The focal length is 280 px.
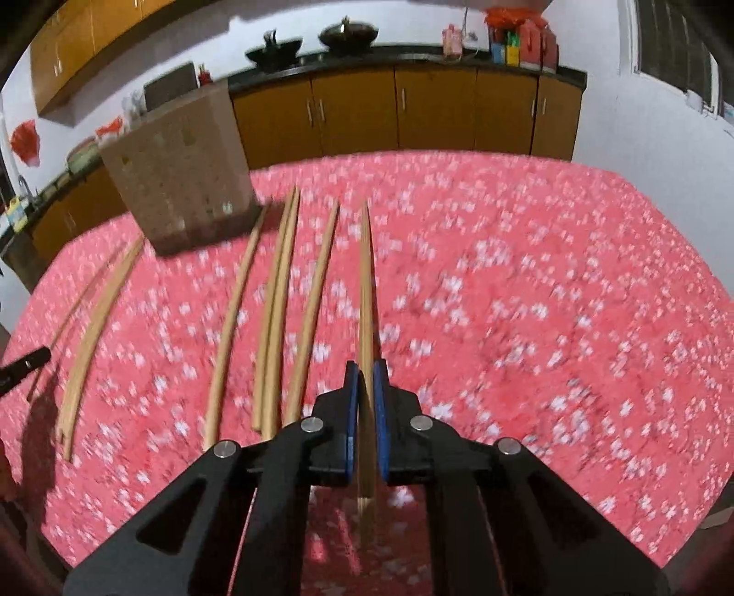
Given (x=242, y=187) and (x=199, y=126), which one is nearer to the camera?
(x=199, y=126)

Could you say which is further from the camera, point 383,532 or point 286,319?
point 286,319

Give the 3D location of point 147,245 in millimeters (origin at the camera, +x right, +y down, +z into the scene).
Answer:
(-273, -66, 272)

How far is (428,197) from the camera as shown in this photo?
0.870ft

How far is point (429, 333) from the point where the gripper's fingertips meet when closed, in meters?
0.048

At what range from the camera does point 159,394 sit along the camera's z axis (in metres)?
0.141

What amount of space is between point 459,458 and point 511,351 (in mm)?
100

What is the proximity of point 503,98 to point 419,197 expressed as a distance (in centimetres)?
137.9

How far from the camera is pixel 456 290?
179 millimetres

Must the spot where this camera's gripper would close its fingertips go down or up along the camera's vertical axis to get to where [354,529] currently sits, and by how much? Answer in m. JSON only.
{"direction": "down", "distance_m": 0.066}

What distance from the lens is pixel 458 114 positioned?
1140 mm

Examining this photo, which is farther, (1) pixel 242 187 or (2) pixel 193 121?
(1) pixel 242 187

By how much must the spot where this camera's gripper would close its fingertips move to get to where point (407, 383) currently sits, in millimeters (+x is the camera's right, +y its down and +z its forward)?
(20, 8, 10)

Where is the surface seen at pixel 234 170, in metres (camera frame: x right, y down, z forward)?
(-0.115, -0.111, 0.209)

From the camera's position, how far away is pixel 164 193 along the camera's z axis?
0.198 meters

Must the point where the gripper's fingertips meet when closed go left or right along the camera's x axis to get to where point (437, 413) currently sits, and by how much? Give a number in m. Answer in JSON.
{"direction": "right", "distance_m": 0.034}

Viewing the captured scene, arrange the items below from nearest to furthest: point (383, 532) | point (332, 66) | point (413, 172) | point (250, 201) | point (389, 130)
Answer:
point (383, 532)
point (250, 201)
point (413, 172)
point (332, 66)
point (389, 130)

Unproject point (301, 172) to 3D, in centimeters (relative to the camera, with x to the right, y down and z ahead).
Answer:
(-8.6, -16.4, 33.8)

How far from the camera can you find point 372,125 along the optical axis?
1169 mm

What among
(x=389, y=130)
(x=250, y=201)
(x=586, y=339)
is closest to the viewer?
(x=586, y=339)

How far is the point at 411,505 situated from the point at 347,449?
6.2cm

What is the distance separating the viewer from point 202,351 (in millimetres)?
163

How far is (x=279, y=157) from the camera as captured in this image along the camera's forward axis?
1.233 meters

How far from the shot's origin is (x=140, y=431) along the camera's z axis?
123 millimetres

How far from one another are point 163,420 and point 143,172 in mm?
207

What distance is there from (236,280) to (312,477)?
0.582ft

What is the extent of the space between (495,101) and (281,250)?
1.475 meters
